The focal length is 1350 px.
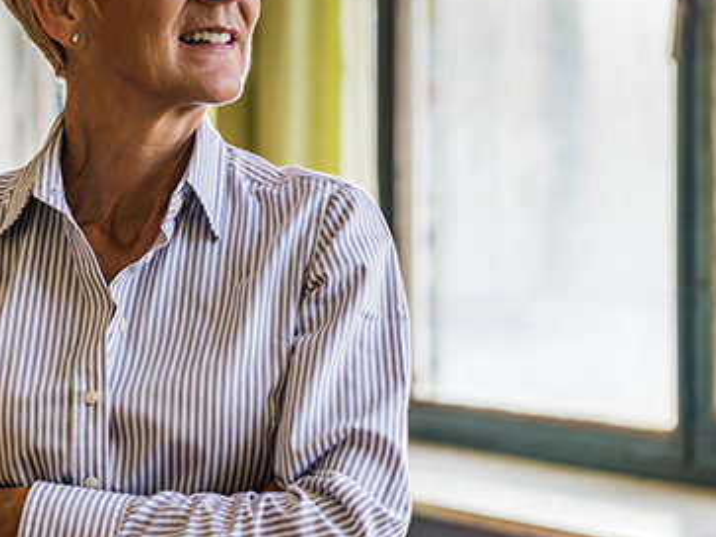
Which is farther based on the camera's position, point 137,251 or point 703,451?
point 703,451

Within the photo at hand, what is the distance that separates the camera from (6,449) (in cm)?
134

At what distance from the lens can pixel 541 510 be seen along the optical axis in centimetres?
229

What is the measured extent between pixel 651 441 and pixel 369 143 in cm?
76

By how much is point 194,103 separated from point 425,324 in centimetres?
156

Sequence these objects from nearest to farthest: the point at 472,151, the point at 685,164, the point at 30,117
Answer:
the point at 685,164, the point at 472,151, the point at 30,117

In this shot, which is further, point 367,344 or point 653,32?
point 653,32

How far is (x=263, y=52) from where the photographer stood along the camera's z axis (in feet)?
8.58

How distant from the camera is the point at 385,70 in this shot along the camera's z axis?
9.41 feet

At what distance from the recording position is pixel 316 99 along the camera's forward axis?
2584 mm

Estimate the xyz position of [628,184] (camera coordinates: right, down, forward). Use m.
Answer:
(0.52, -0.16, 2.60)

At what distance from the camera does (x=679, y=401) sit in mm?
2433

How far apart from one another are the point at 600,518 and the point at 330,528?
106 centimetres

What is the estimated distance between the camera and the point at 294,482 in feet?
4.23

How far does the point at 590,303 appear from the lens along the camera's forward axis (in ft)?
8.82

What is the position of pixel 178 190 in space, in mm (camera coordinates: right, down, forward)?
(-184, -80, 1383)

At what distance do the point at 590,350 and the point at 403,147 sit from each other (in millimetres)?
588

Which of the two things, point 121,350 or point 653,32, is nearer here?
point 121,350

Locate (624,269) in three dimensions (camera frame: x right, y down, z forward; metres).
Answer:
(0.52, 0.00, 2.62)

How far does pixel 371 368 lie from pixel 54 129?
45 cm

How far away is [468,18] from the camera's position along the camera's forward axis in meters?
2.86

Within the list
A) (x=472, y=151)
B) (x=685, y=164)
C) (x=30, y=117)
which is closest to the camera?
(x=685, y=164)

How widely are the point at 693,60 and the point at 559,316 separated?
24.9 inches
